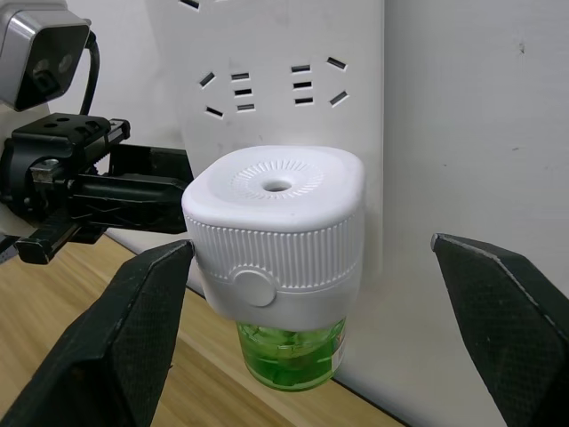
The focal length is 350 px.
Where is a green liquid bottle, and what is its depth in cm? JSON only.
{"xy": [289, 350], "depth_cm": 12.3}
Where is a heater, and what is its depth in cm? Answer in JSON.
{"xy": [276, 227], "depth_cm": 8.9}
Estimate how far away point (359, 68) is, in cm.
12.1
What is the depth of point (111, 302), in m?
0.066
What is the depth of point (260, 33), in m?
0.119
